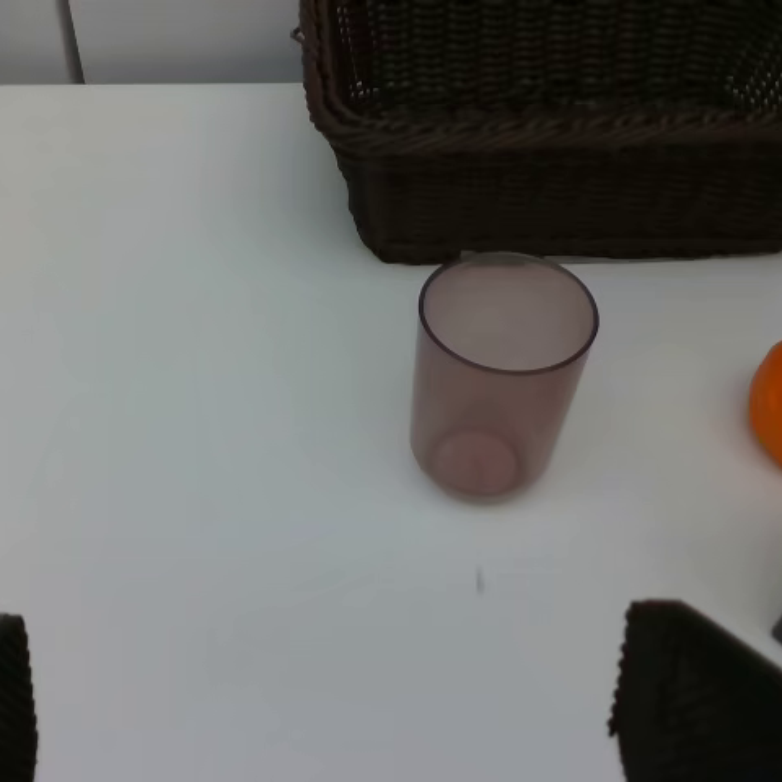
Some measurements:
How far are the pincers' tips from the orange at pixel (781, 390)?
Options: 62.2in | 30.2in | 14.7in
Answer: 14.7in
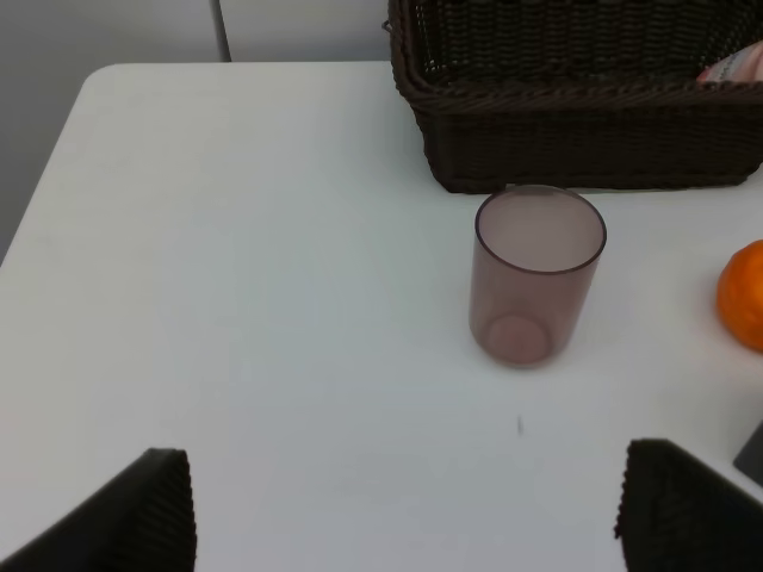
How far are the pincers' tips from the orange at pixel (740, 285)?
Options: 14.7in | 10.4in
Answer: 14.7in
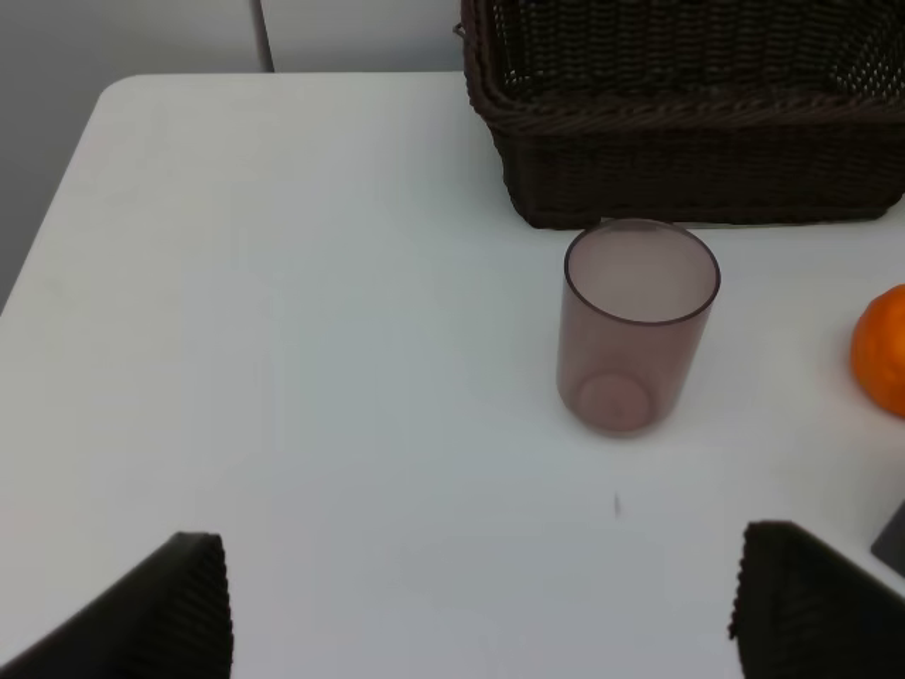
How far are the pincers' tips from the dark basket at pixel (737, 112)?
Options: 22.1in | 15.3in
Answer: 15.3in
